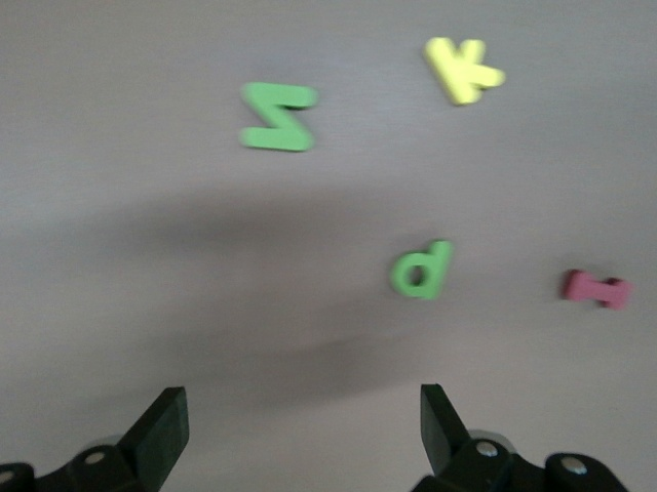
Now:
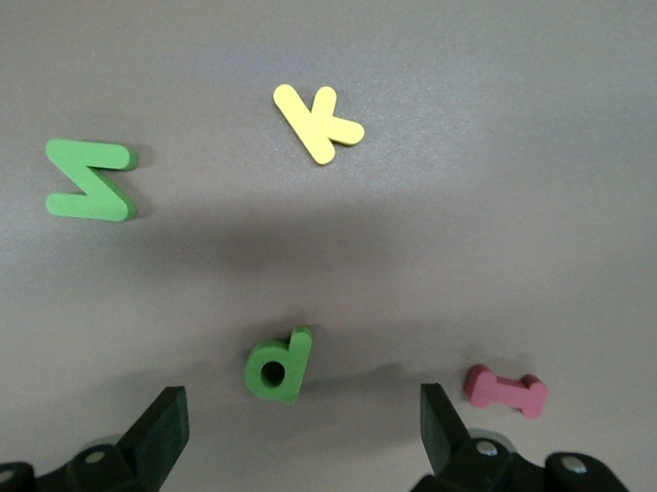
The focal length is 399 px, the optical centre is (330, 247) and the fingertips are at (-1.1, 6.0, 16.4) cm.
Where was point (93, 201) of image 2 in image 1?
[280, 134]
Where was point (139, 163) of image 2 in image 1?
[318, 102]
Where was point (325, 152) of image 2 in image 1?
[465, 94]
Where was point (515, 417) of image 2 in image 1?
[600, 311]
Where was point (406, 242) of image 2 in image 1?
[525, 169]
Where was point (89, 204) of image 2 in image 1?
[277, 136]
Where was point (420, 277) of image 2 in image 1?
[534, 198]
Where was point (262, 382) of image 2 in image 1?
[410, 282]
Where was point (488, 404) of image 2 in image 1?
[580, 298]
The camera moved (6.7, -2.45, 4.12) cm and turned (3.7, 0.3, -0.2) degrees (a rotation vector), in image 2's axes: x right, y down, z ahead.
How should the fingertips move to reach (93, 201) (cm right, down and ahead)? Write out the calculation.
In image 1: (280, 134)
Lens distortion: small
Corrected for the turn = (280, 134) rotated by (-3.7, -0.3, 0.2) degrees = (279, 161)
Disparity in x = 279 − 93 = 186 px
Pixels from centre = 279 − 330 = -51 px
Depth = (focal length × move right − pixels from centre × move ahead) / disparity = (399 × 6.7 − (-51) × 4.12) / 186 = (2673.3 − (-210.12)) / 186 = 2883.42 / 186 = 15.5 cm
Right of the camera = (x − centre x) × depth / focal length = (93 − 330) × 15.5 / 399 = -9.2 cm
Down from the camera = (y − centre y) × depth / focal length = (201 − 247) × 15.5 / 399 = -1.8 cm
Offset = (right, down, depth) − fingertips = (-9.2, -1.8, 15.5) − (-1.1, 6.0, 16.4) = (-8.1, -7.8, -0.9) cm
Between the fingers? no
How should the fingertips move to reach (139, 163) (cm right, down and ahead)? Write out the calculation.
In image 1: (318, 102)
Lens distortion: small
Corrected for the turn = (318, 102) rotated by (-3.7, -0.3, 0.2) degrees = (317, 130)
Disparity in x = 317 − 139 = 178 px
Pixels from centre = 317 − 330 = -13 px
Depth = (focal length × move right − pixels from centre × move ahead) / disparity = (399 × 6.7 − (-13) × 4.12) / 178 = (2673.3 − (-53.56)) / 178 = 2726.86 / 178 = 15.3 cm
Right of the camera = (x − centre x) × depth / focal length = (139 − 330) × 15.3 / 399 = -7.3 cm
Down from the camera = (y − centre y) × depth / focal length = (163 − 247) × 15.3 / 399 = -3.2 cm
Offset = (right, down, depth) − fingertips = (-7.3, -3.2, 15.3) − (-1.1, 6.0, 16.4) = (-6.2, -9.2, -1.1) cm
Between the fingers? no
